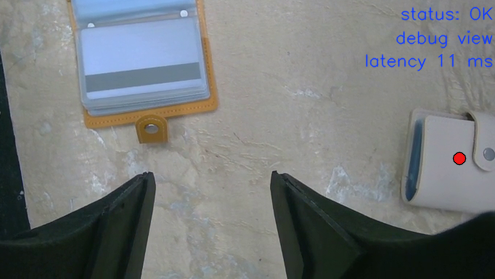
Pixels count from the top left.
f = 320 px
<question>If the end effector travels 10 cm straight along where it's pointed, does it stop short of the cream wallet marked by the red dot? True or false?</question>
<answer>False.</answer>
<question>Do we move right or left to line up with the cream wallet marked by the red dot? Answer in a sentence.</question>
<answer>Relative to the end effector, the cream wallet marked by the red dot falls on the right.</answer>
